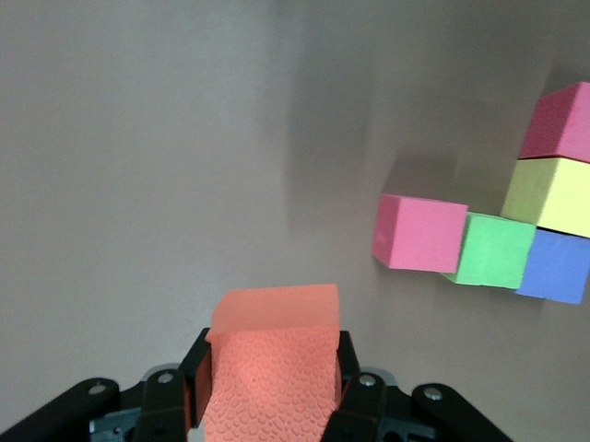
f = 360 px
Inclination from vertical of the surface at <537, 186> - 5 deg
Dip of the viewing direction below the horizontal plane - 81 deg
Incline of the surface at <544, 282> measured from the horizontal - 4 deg
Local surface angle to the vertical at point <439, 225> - 89 deg
